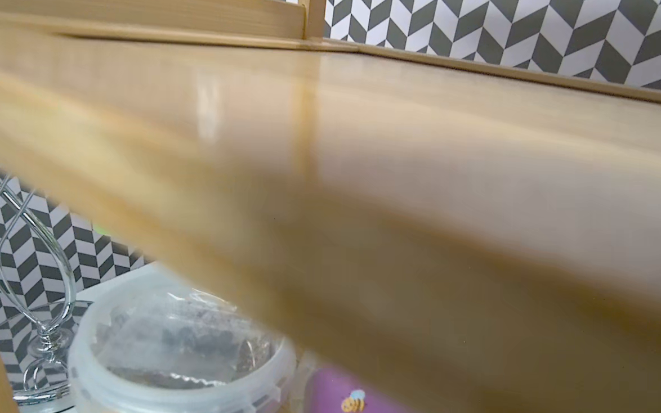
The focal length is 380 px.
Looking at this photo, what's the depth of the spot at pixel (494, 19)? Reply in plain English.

387 mm or so.

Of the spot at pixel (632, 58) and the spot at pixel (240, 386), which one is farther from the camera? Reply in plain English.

The spot at pixel (632, 58) is deeper.

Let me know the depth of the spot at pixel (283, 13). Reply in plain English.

Looks like 233 mm.

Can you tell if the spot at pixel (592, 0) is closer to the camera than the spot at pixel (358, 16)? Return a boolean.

True

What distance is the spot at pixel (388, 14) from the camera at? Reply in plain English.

Close to 450 mm.

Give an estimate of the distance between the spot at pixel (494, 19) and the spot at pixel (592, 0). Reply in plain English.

~74 mm

